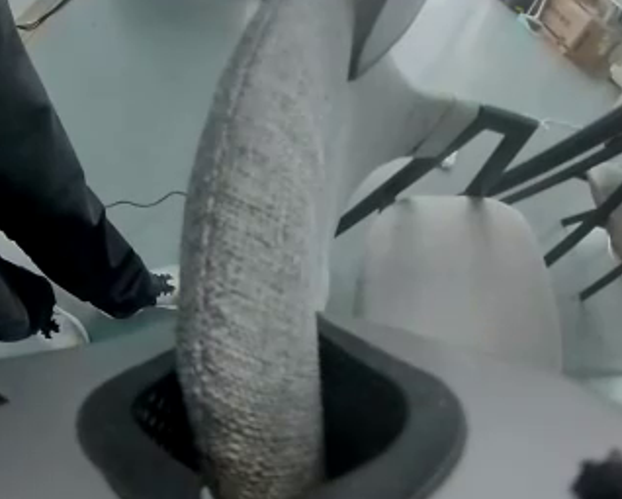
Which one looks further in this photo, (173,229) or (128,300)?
(173,229)

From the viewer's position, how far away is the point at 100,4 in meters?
1.128

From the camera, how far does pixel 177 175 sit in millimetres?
945

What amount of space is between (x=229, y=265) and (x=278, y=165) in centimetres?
2.7

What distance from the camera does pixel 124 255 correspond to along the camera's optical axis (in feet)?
1.876

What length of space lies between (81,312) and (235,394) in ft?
3.184

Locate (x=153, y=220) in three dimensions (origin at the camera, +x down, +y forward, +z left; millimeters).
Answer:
(-76, 887, 517)

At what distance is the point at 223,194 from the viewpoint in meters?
0.065

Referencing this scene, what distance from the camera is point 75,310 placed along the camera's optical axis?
747 mm

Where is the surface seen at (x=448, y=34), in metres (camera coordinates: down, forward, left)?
(-1.519, 1.688, -1.088)

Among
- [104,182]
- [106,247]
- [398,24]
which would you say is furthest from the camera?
[104,182]

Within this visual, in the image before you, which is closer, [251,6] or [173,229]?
[173,229]

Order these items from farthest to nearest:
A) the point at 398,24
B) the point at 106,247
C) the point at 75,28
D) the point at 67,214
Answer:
1. the point at 75,28
2. the point at 106,247
3. the point at 67,214
4. the point at 398,24

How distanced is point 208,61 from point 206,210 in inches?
57.07

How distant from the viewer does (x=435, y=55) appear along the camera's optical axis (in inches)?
60.39

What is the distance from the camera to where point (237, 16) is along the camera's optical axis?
4.197 feet

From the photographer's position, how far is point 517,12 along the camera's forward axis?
7.400 feet

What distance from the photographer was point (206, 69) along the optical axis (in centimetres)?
111.4

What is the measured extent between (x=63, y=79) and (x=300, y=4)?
162.5 cm

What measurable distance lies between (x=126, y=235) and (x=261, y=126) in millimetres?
978

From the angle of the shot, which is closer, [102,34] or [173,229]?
[173,229]

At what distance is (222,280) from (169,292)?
31.45 inches

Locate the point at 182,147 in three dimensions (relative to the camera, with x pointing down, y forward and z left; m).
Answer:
(-0.363, 0.979, 0.482)
